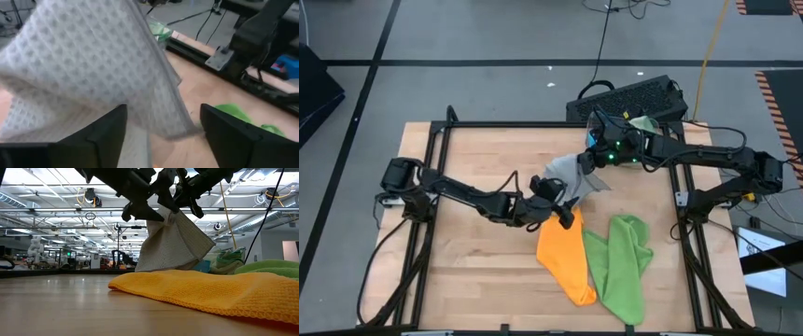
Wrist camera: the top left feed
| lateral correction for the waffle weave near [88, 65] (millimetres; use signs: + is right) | -53 |
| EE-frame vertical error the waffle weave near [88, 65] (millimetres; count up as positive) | +33 |
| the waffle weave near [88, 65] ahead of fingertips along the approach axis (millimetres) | 6 |
